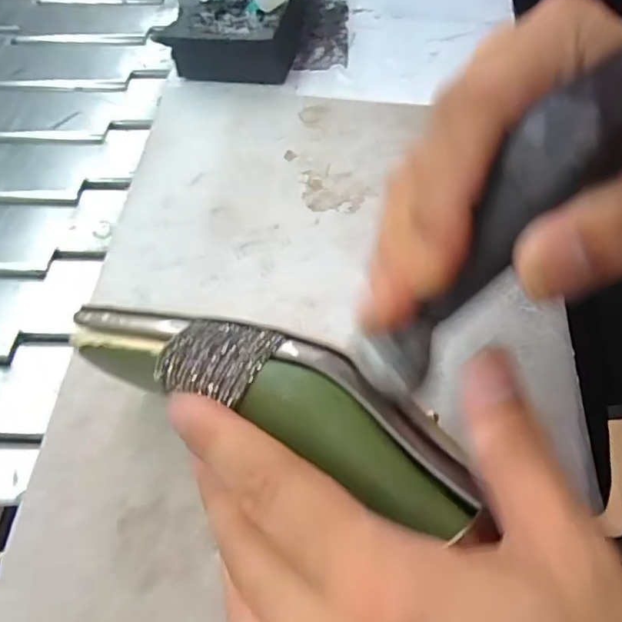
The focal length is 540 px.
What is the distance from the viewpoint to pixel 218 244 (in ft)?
1.03

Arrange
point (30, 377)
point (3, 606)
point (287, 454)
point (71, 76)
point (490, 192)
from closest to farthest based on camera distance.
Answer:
1. point (490, 192)
2. point (287, 454)
3. point (3, 606)
4. point (30, 377)
5. point (71, 76)

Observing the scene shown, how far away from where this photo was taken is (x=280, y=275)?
29.7 cm

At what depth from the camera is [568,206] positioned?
0.421 ft

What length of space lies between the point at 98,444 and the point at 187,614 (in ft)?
0.27

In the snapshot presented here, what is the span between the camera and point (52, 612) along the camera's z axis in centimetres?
23.1

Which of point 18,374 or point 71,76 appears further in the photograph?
point 71,76

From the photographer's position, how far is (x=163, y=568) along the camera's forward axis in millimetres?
236

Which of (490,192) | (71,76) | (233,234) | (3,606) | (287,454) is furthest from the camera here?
(71,76)

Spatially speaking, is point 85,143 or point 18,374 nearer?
point 18,374

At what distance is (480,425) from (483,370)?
1.6cm

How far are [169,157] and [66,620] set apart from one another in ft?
0.81

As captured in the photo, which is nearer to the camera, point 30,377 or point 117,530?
point 117,530

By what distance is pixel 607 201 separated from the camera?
0.13 metres

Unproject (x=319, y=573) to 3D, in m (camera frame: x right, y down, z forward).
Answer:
(0.003, 0.066, 0.139)

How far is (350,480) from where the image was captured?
170 millimetres

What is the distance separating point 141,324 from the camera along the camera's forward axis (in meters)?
0.20

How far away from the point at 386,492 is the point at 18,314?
0.990ft

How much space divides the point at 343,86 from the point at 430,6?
11.2 centimetres

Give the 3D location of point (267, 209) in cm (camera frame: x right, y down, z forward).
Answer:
(-2.4, -6.0, 32.2)

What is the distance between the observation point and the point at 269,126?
14.14 inches

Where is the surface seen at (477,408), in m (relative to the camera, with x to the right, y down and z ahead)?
(0.049, 0.028, 0.154)

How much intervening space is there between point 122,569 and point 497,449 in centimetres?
16.9
